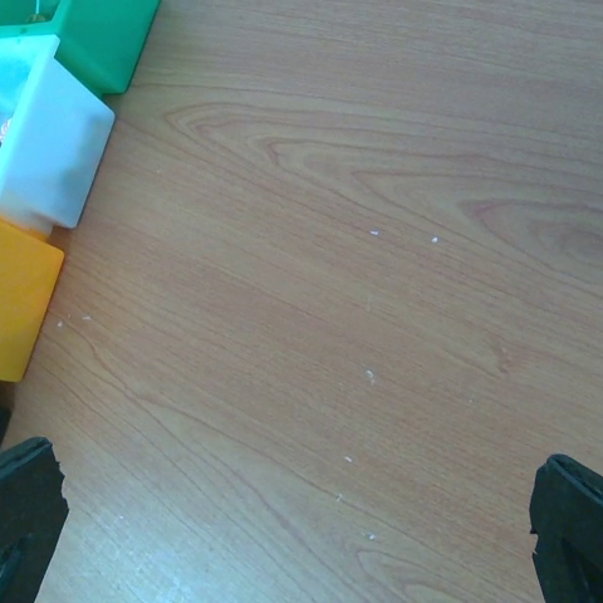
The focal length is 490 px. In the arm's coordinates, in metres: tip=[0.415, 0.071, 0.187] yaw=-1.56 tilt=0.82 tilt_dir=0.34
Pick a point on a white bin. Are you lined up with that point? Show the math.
White bin: at (9, 78)
Where the gripper would land if lowered vertically: (415, 465)
Offset right in the image ≈ -0.287 m
Offset up in the image ≈ 0.285 m
Image right, in the arm's axes = (cos(yaw), sin(yaw)) = (cos(-1.56), sin(-1.56)) = (0.011, -1.000)
Image up, in the arm's axes = (-sin(yaw), cos(yaw)) = (1.000, 0.011)
Move = offset right × image right + offset up × image up = -0.287 × (0.011, -1.000) + 0.285 × (1.000, 0.011) = (0.282, 0.290) m
Goal = tip + move = (0.415, 0.071) + (0.282, 0.290) = (0.697, 0.361) m
Distance to move = √(0.282² + 0.290²) = 0.405 m
Lined up (within 0.02 m)? 0.405 ≥ 0.02, so no
